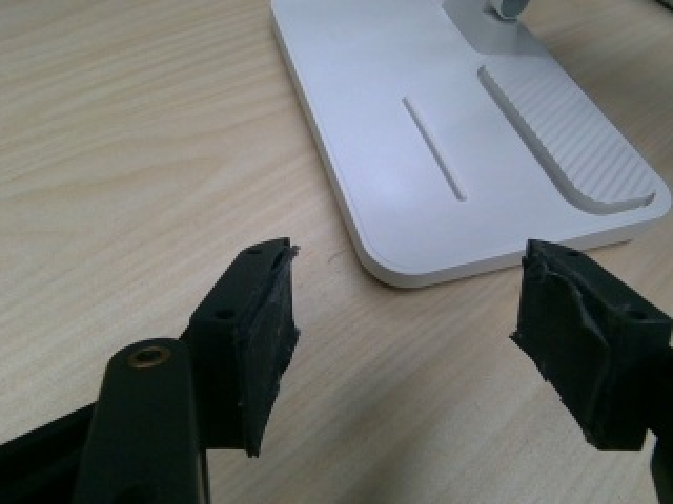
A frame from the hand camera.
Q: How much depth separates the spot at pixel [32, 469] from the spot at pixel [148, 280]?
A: 0.082 metres
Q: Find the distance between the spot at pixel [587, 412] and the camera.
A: 0.072 metres
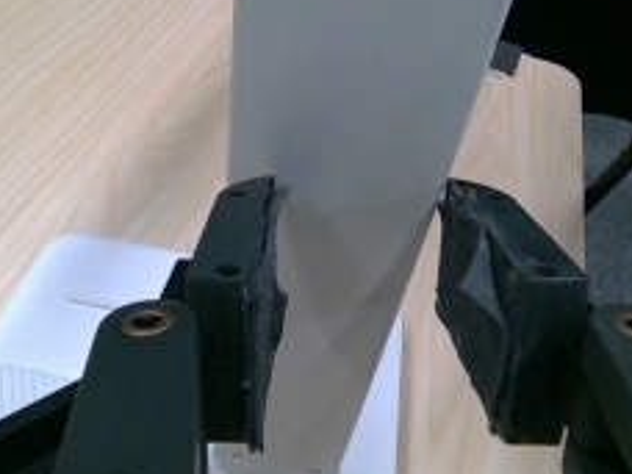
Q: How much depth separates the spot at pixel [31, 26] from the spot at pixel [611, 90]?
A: 0.939 metres
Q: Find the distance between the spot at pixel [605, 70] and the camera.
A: 1.332 metres
